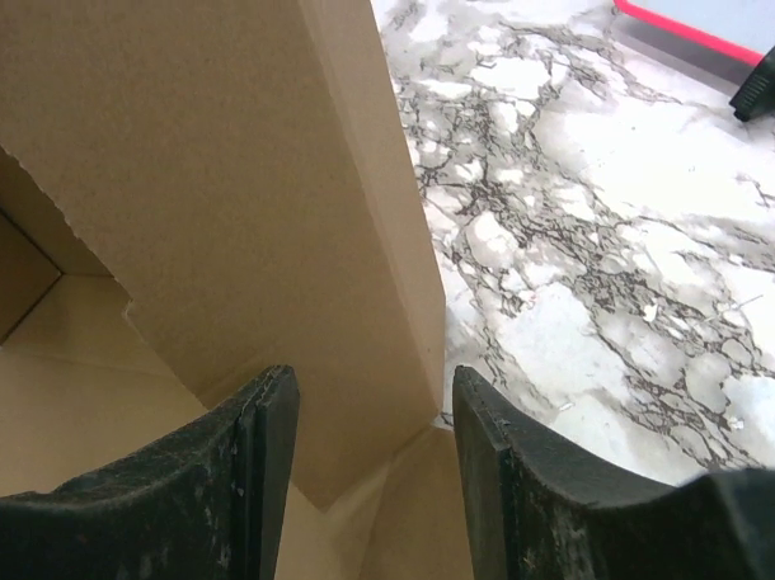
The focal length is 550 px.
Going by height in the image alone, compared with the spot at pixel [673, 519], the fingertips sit higher.
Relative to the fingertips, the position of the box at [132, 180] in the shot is higher.
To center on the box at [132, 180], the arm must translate left.
